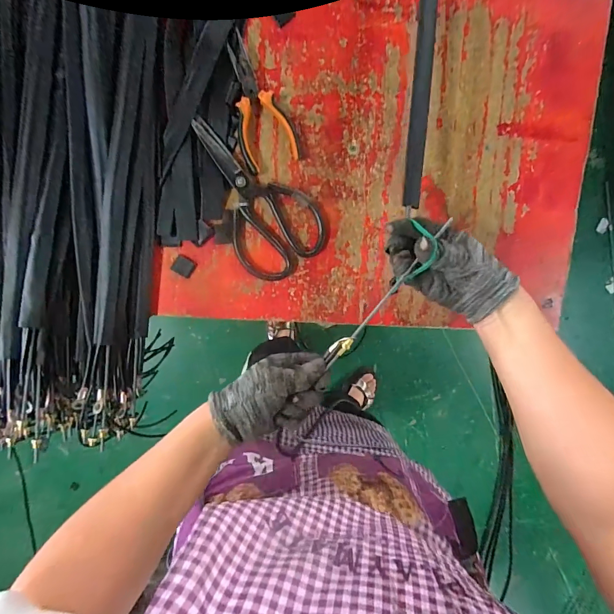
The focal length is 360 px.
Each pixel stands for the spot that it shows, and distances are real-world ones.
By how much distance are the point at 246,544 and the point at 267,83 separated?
0.49 m

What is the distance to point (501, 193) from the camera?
1.605 ft

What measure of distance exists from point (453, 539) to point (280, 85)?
0.57 m

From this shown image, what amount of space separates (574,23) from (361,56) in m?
0.28

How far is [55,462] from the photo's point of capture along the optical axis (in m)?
1.37

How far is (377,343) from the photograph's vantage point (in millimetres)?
1297

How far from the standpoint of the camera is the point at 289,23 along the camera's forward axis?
446 millimetres

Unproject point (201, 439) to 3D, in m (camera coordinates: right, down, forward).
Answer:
(-0.093, 0.117, 0.320)

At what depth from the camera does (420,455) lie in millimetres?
1323

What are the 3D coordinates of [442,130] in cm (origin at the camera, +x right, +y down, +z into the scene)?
(17.6, -23.0, 47.2)

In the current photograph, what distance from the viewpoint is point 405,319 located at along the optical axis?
502 millimetres

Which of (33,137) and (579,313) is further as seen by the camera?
(579,313)

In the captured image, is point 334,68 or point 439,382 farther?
point 439,382

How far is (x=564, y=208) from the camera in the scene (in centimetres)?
49.9

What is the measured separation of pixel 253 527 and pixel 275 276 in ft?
0.98

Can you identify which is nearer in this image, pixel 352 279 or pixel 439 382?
pixel 352 279

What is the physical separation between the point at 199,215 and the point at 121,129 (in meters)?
0.12

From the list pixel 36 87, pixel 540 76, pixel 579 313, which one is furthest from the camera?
pixel 579 313

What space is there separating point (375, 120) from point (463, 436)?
1237 mm

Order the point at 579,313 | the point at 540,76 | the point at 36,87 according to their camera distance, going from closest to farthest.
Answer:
the point at 36,87 < the point at 540,76 < the point at 579,313

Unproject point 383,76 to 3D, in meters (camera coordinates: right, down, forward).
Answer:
(0.097, -0.292, 0.460)

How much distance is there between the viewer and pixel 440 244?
12.99 inches

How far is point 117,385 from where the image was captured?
46.6 cm
